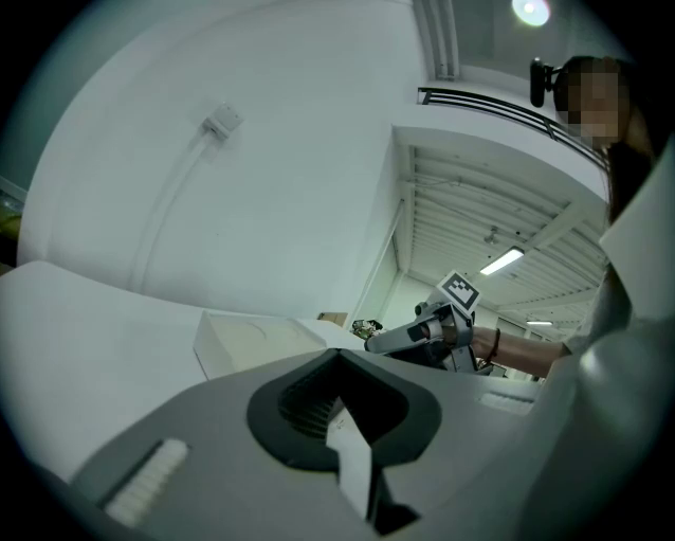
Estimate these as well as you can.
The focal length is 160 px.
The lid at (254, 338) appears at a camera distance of 258 mm.
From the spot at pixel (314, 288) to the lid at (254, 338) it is 772 mm.
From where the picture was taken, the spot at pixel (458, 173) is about 1404 mm away.
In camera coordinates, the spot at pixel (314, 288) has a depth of 1030 mm.
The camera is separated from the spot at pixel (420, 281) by 5007 mm.
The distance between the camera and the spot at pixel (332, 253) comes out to 1061 mm.
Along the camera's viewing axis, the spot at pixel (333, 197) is 851 mm out.
